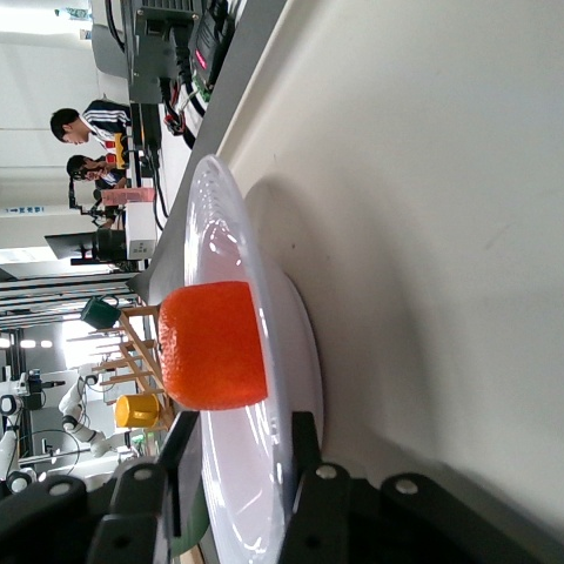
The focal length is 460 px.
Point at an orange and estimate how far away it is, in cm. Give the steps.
Location: (209, 343)
Opposite edges: (201, 284), (218, 408)
Size in the image = √((218 − 201)² + (408 − 284)²) = 125 px
Real size ≈ 6.0 cm
Distance = focal length × real size / size in the image = 460 × 6.0 / 125 = 22.1 cm
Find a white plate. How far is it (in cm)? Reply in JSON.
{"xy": [249, 482], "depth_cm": 25.4}
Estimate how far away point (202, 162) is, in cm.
22.1
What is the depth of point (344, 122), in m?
0.16
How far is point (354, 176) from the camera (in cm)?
15.8
